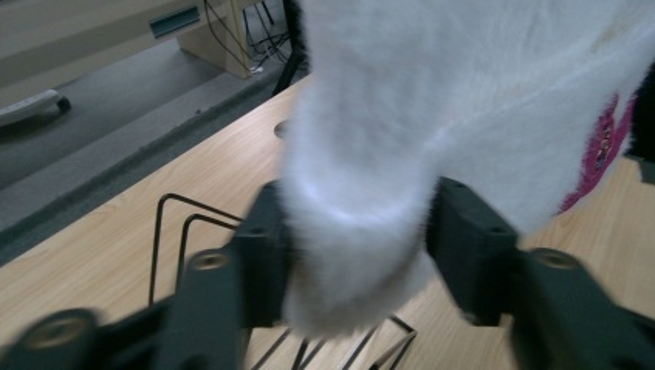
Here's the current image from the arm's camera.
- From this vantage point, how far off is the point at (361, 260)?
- 8.9 cm
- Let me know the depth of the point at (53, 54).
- 108.1 cm
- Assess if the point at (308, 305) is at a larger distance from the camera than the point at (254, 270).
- Yep
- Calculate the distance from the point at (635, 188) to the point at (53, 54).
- 150.6 cm
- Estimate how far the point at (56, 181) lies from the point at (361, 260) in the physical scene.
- 155.8 cm
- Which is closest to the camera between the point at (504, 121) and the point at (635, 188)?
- The point at (504, 121)
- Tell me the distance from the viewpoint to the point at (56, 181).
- 125.5 cm
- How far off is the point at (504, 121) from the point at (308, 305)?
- 8.0 cm
